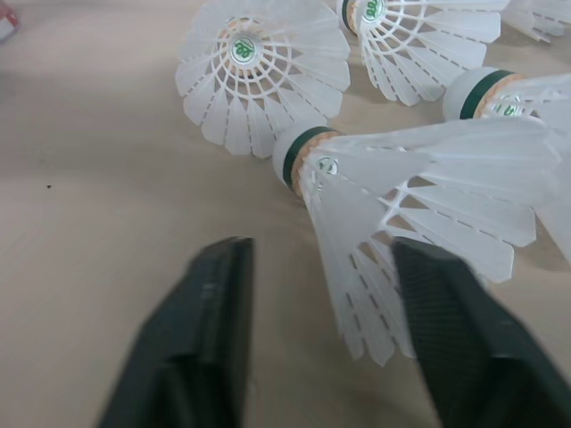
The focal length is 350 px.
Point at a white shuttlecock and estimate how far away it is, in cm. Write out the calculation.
Pixel: (264, 67)
Edge pixels: (176, 78), (349, 78)
Size in pixels = 349 - 176 = 173 px
True size ~ 7.1 cm
Distance from the camera = focal length * true size / size in pixels = 350 * 7.1 / 173 = 14.4 cm
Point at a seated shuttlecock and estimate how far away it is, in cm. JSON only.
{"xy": [455, 186], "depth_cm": 11.5}
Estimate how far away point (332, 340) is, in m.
0.09
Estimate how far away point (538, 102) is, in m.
0.12
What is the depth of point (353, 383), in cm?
8.5
